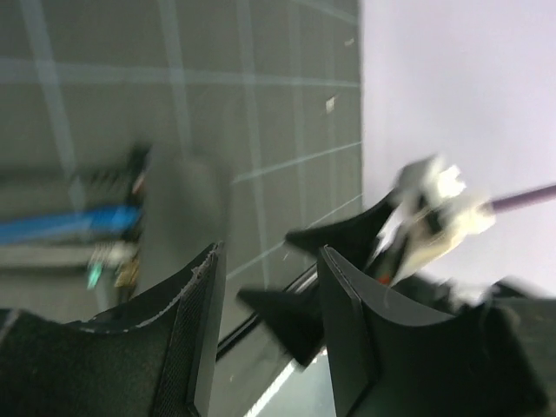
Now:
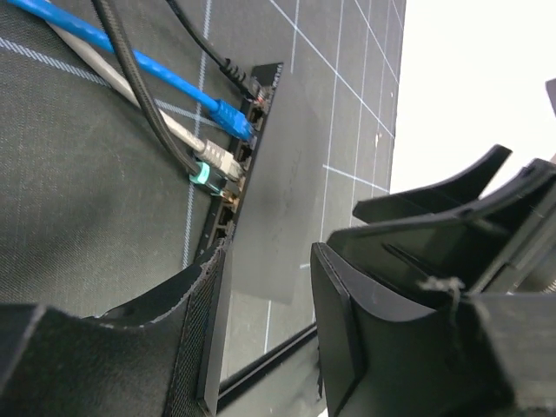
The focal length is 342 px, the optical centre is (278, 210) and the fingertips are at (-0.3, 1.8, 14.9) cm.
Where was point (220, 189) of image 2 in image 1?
[116, 275]
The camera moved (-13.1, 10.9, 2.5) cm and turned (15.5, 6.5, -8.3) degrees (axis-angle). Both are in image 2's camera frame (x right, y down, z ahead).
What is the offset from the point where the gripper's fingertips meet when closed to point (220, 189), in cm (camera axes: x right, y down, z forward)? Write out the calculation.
Same point in image 1: (116, 275)
Lens distortion: small
Corrected for the turn = (116, 275) rotated by (-15.5, -6.5, 8.3) degrees = (32, 355)
Disparity in x = 32 - 220 = -188 px
Pixels from centre = 32 - 278 = -246 px
Depth = (focal length * move right - pixels from centre * move ahead) / disparity = (342 * (-13.1) - (-246) * 2.5) / (-188) = (-4480.2 - (-615)) / (-188) = -3865.2 / (-188) = 20.6 cm
Right of the camera = (x - centre x) * depth / focal length = (220 - 278) * 20.6 / 342 = -3.5 cm
Down from the camera = (y - centre y) * depth / focal length = (189 - 210) * 20.6 / 342 = -1.3 cm
Offset = (right, down, depth) - fingertips = (-3.5, -1.3, 20.6) - (-0.3, 1.8, 14.9) = (-3.2, -3.1, 5.7) cm
Between the fingers? no
